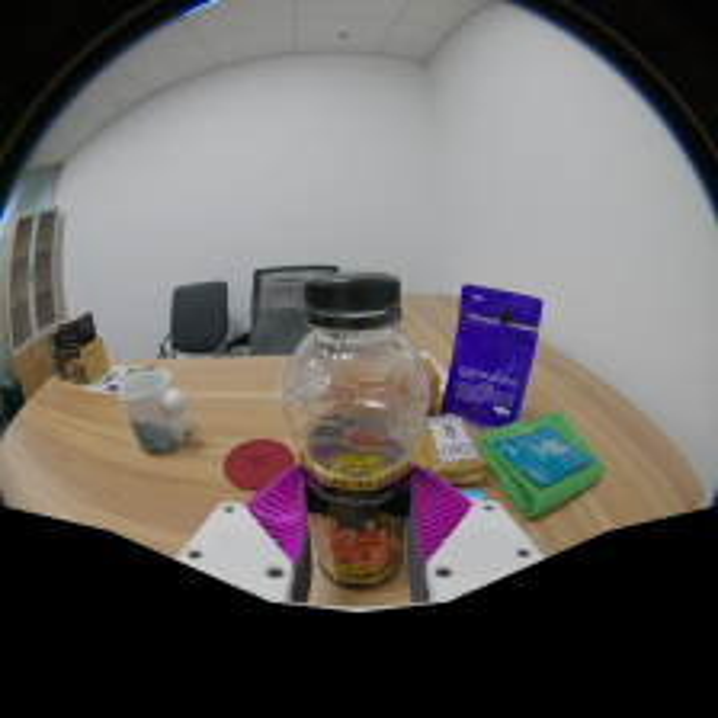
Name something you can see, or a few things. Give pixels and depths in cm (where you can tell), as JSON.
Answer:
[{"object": "purple pouch", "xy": [495, 347], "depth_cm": 35.5}, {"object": "wooden table", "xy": [129, 475]}, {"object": "clear glass jar", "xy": [357, 402]}, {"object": "white mug", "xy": [152, 408], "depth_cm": 27.5}, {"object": "green packet", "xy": [540, 469], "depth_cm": 24.4}, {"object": "red disc", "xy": [258, 466], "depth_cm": 30.3}]

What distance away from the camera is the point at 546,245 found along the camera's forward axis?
2.324 feet

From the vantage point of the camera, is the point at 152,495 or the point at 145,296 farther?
the point at 145,296

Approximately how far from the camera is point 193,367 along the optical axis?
557 mm

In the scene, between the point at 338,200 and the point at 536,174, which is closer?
the point at 536,174

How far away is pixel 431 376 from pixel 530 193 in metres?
0.854

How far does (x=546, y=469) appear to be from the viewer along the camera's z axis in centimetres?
24.1

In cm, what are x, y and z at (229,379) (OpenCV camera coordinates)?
(-26.0, 4.4, 50.9)

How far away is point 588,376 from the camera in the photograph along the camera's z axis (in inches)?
20.80

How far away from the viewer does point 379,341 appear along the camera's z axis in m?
0.100

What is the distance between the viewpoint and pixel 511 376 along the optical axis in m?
0.347

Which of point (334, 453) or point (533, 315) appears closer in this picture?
point (334, 453)

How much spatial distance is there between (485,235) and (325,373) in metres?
1.238

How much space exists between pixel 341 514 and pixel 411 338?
67.2cm

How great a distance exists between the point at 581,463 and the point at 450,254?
1.386 metres

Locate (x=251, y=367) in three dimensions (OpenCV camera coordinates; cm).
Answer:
(-23.3, 2.0, 56.7)

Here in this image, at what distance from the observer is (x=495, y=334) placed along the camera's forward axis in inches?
13.87

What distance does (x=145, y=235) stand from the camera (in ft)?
4.378
